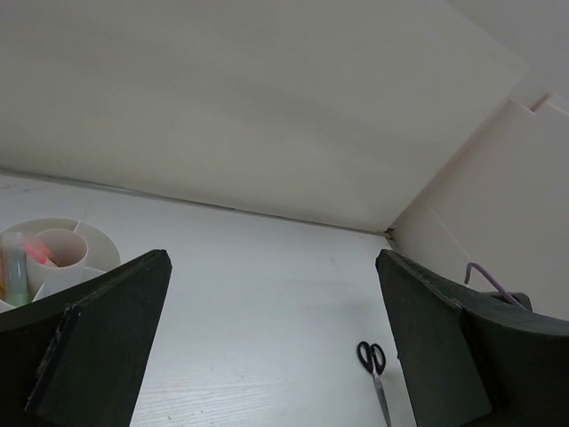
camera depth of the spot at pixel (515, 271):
809 mm
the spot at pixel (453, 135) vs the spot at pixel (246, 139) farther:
The spot at pixel (453, 135)
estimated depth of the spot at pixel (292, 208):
896 mm
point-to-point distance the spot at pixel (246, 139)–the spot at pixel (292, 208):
252 mm
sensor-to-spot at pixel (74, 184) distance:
642 mm
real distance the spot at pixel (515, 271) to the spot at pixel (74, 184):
965 mm
